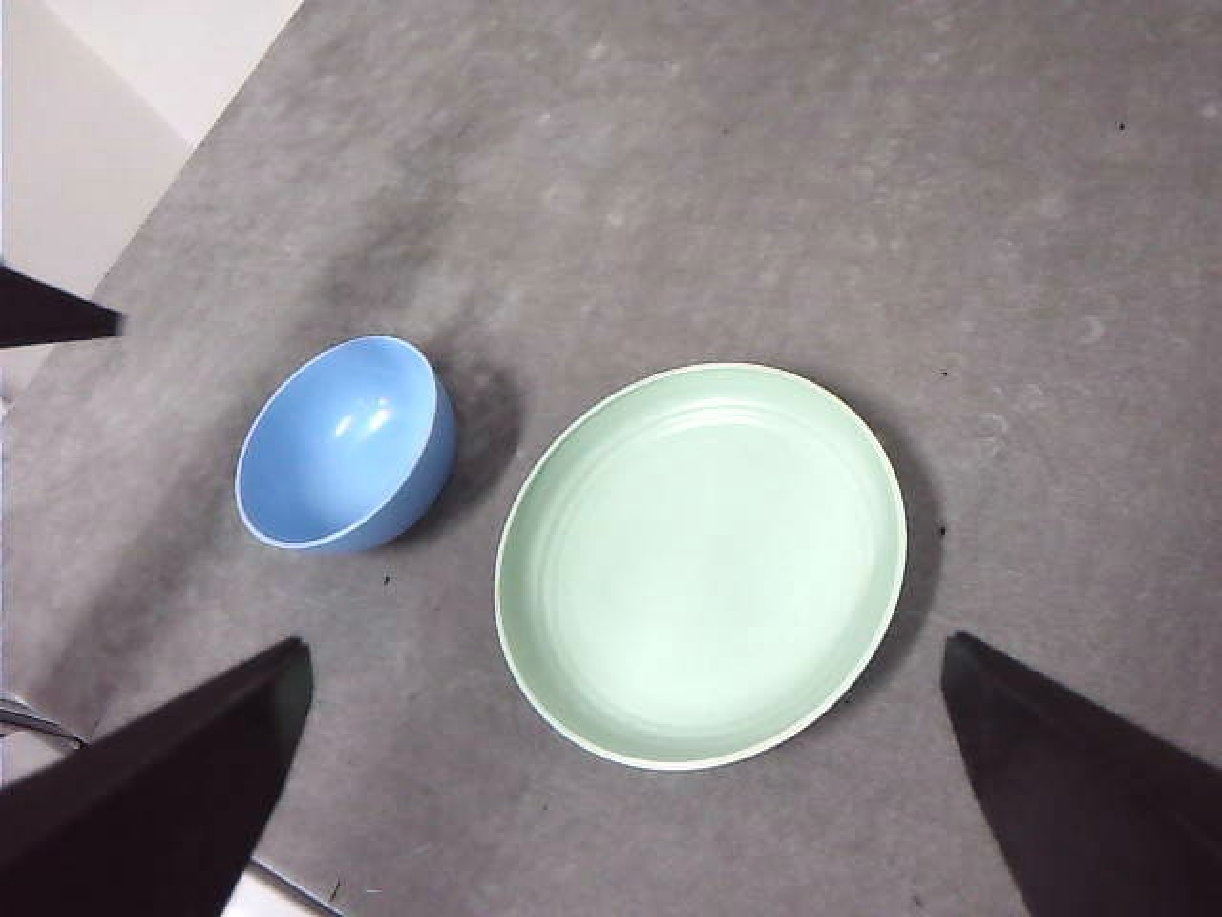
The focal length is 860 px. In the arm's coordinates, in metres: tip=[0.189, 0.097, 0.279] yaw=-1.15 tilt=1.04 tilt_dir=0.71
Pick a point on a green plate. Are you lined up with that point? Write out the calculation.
Green plate: pixel (701, 554)
Where the gripper would land if it went straight down: (928, 901)
Error right in the picture: about -0.074 m
Error up in the picture: about 0.149 m
Picture right, in the arm's axes = (cos(yaw), sin(yaw)) = (cos(-1.15), sin(-1.15)) = (0.408, -0.913)
Picture up, in the arm's axes = (-sin(yaw), cos(yaw)) = (0.913, 0.408)
Move = error right * picture right + error up * picture up = -0.074 * (0.408, -0.913) + 0.149 * (0.913, 0.408) = (0.106, 0.128) m
New position = tip + move = (0.189, 0.097) + (0.106, 0.128) = (0.295, 0.225) m
Length of the move = sqrt(0.106^2 + 0.128^2) = 0.166 m
Lined up (within 0.02 m)? 0.166 >= 0.02, so no
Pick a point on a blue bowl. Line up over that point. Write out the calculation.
Blue bowl: pixel (346, 459)
Where the gripper would land if it went straight down: (928, 901)
Error right in the picture: about -0.295 m
Error up in the picture: about 0.252 m
Picture right, in the arm's axes = (cos(yaw), sin(yaw)) = (cos(-1.15), sin(-1.15)) = (0.408, -0.913)
Picture up, in the arm's axes = (-sin(yaw), cos(yaw)) = (0.913, 0.408)
Move = error right * picture right + error up * picture up = -0.295 * (0.408, -0.913) + 0.252 * (0.913, 0.408) = (0.110, 0.372) m
New position = tip + move = (0.189, 0.097) + (0.110, 0.372) = (0.299, 0.469) m
Length of the move = sqrt(0.110^2 + 0.372^2) = 0.388 m
Already lined up (within 0.02 m)? 0.388 >= 0.02, so no
